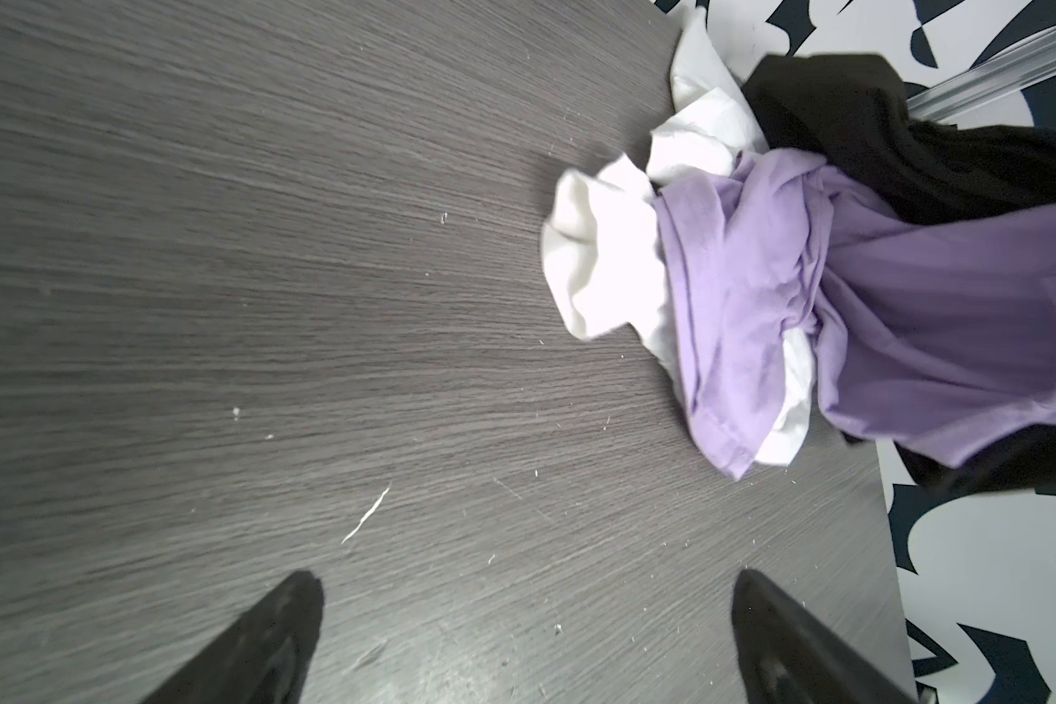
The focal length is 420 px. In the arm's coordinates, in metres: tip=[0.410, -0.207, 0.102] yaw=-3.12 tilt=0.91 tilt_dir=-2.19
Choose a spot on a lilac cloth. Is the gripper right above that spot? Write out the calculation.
Lilac cloth: pixel (956, 318)
Spot straight below the gripper: (377, 544)
Offset right in the image: about 0.373 m
Offset up in the image: about 0.121 m
Image right, in the arm's axes = (cos(yaw), sin(yaw)) = (cos(-3.12), sin(-3.12)) = (-1.000, -0.022)
Image up, in the arm's axes = (-sin(yaw), cos(yaw)) = (0.022, -1.000)
Move = offset right * image right + offset up * image up = 0.373 * (-1.000, -0.022) + 0.121 * (0.022, -1.000) = (-0.370, -0.129) m
Target = tip + move = (0.410, -0.207) + (-0.370, -0.129) = (0.040, -0.336) m
Length of the move = sqrt((-0.370)^2 + (-0.129)^2) = 0.392 m
Lined up (within 0.02 m)? 0.392 >= 0.02, so no
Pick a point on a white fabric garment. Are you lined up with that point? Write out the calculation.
White fabric garment: pixel (603, 258)
Spot straight below the gripper: (377, 544)
Offset right in the image: about 0.102 m
Offset up in the image: about 0.127 m
Image right, in the arm's axes = (cos(yaw), sin(yaw)) = (cos(-3.12), sin(-3.12)) = (-1.000, -0.022)
Image up, in the arm's axes = (-sin(yaw), cos(yaw)) = (0.022, -1.000)
Move = offset right * image right + offset up * image up = 0.102 * (-1.000, -0.022) + 0.127 * (0.022, -1.000) = (-0.099, -0.129) m
Target = tip + move = (0.410, -0.207) + (-0.099, -0.129) = (0.311, -0.336) m
Length of the move = sqrt((-0.099)^2 + (-0.129)^2) = 0.163 m
Lined up (within 0.02 m)? 0.163 >= 0.02, so no
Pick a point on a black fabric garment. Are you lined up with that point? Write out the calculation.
Black fabric garment: pixel (830, 103)
Spot straight below the gripper: (377, 544)
Offset right in the image: about 0.289 m
Offset up in the image: about 0.272 m
Image right, in the arm's axes = (cos(yaw), sin(yaw)) = (cos(-3.12), sin(-3.12)) = (-1.000, -0.022)
Image up, in the arm's axes = (-sin(yaw), cos(yaw)) = (0.022, -1.000)
Move = offset right * image right + offset up * image up = 0.289 * (-1.000, -0.022) + 0.272 * (0.022, -1.000) = (-0.283, -0.278) m
Target = tip + move = (0.410, -0.207) + (-0.283, -0.278) = (0.127, -0.485) m
Length of the move = sqrt((-0.283)^2 + (-0.278)^2) = 0.397 m
Lined up (within 0.02 m)? 0.397 >= 0.02, so no
